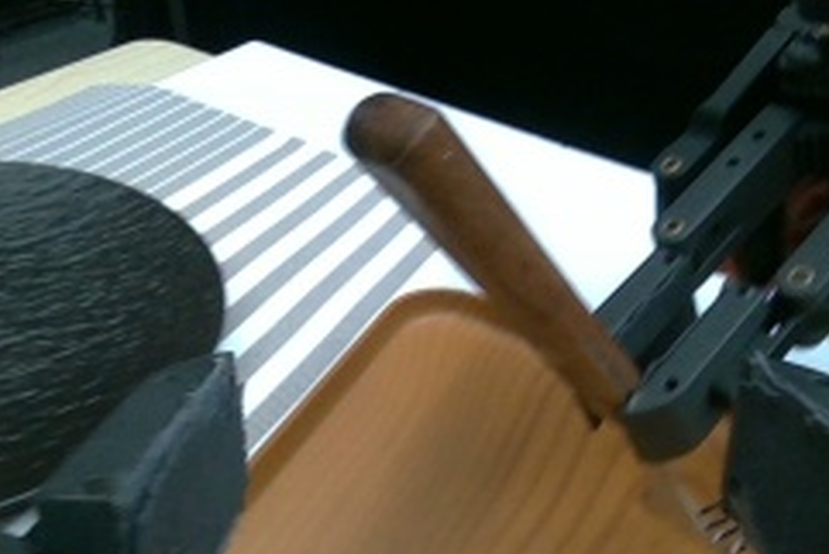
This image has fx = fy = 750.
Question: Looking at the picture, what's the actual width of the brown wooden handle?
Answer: 0.011 m

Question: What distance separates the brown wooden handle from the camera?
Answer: 0.097 m

